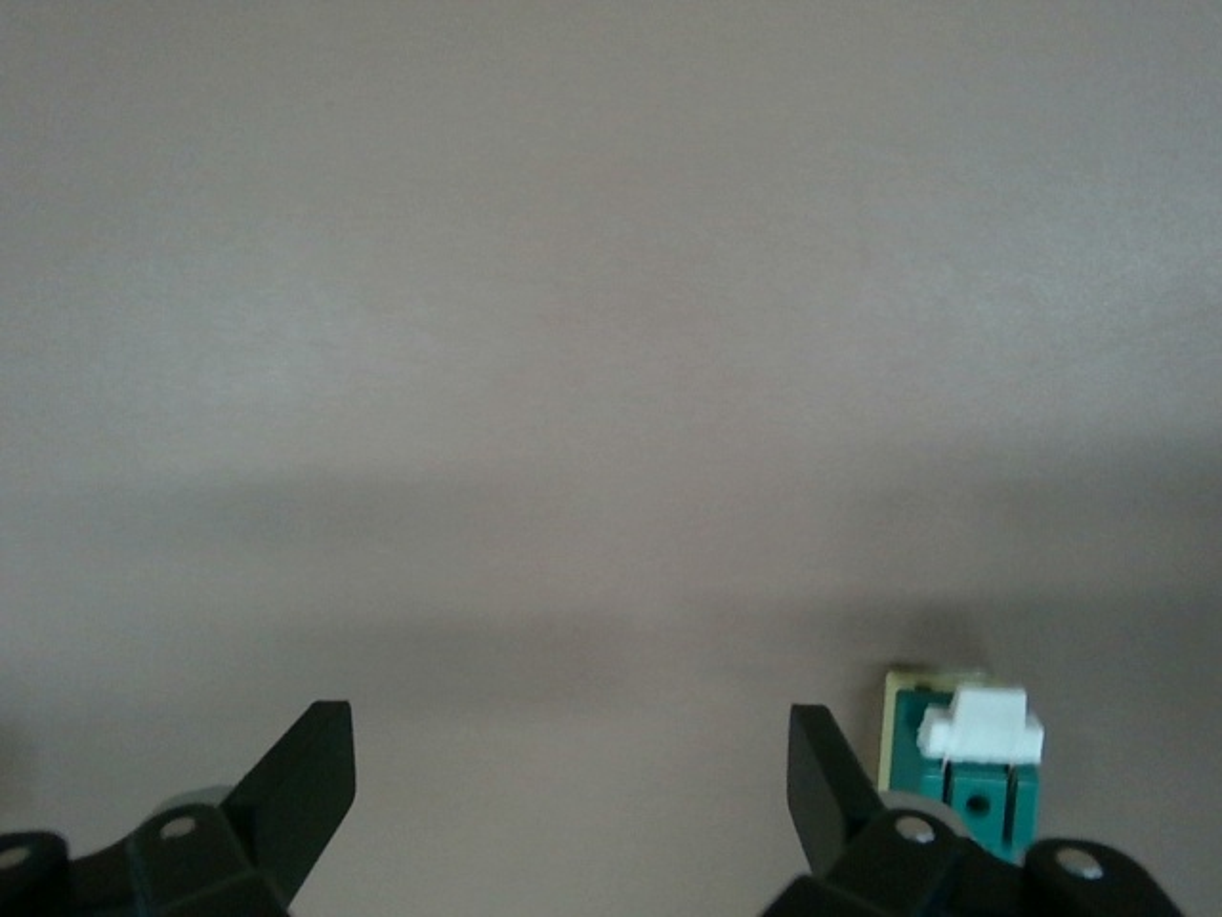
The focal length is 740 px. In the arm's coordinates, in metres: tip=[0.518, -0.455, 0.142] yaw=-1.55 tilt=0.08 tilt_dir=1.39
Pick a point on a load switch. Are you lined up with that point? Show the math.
Load switch: at (965, 755)
Where the gripper would land: (620, 588)
Offset right in the picture ≈ 0.124 m
Offset up in the picture ≈ -0.049 m
Picture right, in the arm's axes = (cos(yaw), sin(yaw)) = (cos(-1.55), sin(-1.55)) = (0.021, -1.000)
Picture up, in the arm's axes = (-sin(yaw), cos(yaw)) = (1.000, 0.021)
Move = offset right × picture right + offset up × picture up = 0.124 × (0.021, -1.000) + (-0.049) × (1.000, 0.021) = (-0.046, -0.125) m
Target = tip + move = (0.518, -0.455) + (-0.046, -0.125) = (0.472, -0.580) m
Length of the move = √((-0.046)² + (-0.125)²) = 0.133 m
Lined up (within 0.02 m)? 0.133 ≥ 0.02, so no
